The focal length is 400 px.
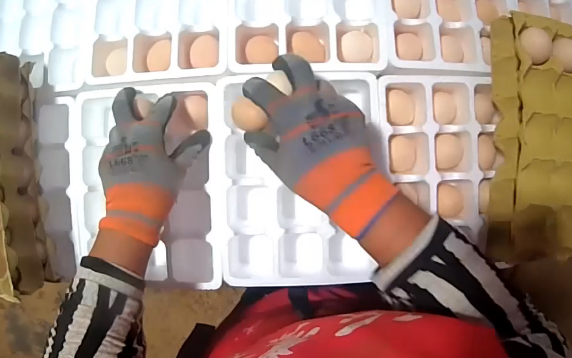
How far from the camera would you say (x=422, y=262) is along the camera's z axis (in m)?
0.309

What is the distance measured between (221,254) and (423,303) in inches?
9.42

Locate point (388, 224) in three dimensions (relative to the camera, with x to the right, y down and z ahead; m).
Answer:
(0.083, 0.037, 0.318)

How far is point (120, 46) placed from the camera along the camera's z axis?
0.455 metres

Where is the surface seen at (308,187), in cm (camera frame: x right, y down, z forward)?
(1.9, 0.7, 34.4)

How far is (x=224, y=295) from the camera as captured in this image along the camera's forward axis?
4.476 ft

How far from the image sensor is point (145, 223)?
1.200ft

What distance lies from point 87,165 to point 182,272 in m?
0.183

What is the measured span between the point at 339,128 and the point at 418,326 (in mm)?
171

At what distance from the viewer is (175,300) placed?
1367 millimetres

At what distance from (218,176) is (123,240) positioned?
0.140m

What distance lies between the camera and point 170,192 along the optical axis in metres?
0.386

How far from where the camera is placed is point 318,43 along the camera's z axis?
0.477m

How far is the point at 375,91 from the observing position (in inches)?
17.30

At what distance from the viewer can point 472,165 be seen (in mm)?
448

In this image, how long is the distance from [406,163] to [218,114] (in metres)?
0.235

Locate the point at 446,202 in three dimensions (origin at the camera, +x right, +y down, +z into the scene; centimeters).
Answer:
(20.1, 3.1, 47.5)

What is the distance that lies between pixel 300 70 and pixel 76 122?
29.8 cm
